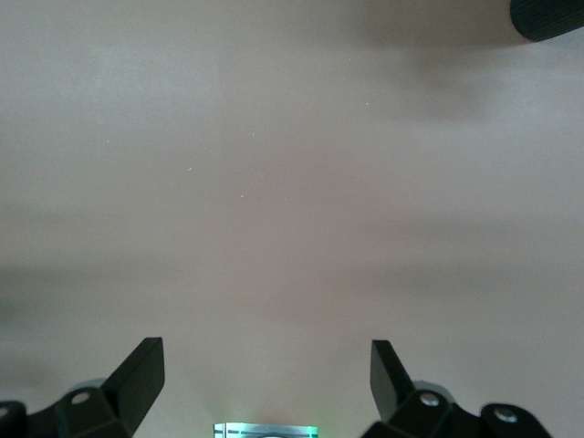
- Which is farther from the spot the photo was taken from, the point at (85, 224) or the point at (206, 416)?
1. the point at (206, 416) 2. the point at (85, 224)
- 1
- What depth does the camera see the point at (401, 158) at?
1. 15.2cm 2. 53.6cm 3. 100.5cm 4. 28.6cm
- 2
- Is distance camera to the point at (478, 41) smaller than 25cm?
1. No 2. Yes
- 1
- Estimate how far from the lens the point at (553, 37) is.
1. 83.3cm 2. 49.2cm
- 2
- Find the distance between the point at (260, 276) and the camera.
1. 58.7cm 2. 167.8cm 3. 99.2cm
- 1
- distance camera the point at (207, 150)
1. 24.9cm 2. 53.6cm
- 2
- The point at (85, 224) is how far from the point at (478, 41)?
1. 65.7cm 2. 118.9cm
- 1
